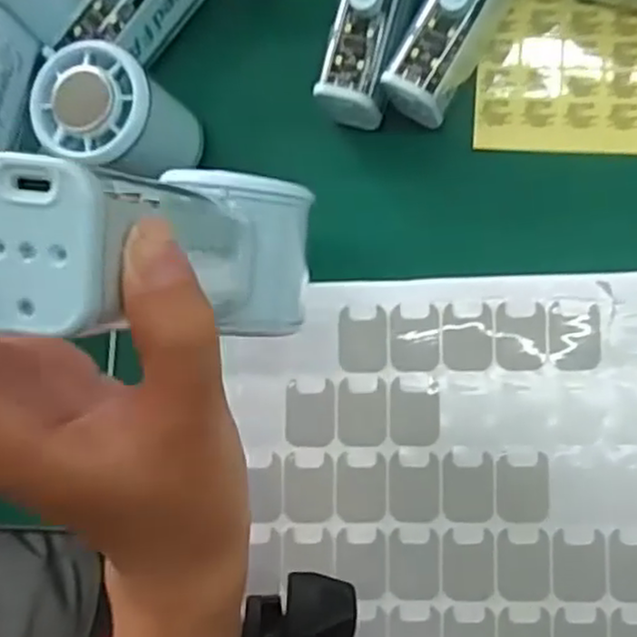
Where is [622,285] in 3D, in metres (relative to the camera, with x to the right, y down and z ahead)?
(0.150, -0.016, 0.315)

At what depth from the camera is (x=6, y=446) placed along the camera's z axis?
0.593ft

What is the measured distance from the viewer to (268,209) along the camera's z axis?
0.266m

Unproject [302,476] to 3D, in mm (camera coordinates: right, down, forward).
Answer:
(-6, 80, 346)

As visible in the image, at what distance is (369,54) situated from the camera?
1.120 ft

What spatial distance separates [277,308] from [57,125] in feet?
0.484

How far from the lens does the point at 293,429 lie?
13.82 inches

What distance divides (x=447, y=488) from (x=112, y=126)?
0.752 ft

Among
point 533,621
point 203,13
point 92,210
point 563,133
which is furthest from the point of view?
point 203,13

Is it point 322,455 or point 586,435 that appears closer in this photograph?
point 586,435

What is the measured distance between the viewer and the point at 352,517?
33.7 cm

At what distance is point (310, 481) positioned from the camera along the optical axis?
345mm

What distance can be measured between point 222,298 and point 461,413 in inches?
5.40

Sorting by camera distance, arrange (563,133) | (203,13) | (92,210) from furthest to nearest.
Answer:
1. (203,13)
2. (563,133)
3. (92,210)

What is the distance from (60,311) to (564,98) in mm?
277

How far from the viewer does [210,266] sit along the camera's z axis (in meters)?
0.251

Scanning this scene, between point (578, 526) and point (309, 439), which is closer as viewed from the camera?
point (578, 526)

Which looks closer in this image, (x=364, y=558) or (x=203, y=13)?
(x=364, y=558)

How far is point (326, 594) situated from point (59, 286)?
0.174 metres

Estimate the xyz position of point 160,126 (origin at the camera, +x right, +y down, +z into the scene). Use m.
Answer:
(-0.075, -0.095, 0.369)

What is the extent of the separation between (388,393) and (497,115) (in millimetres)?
154

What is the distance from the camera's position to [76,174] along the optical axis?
0.538 ft

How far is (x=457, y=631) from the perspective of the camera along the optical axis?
1.035 ft
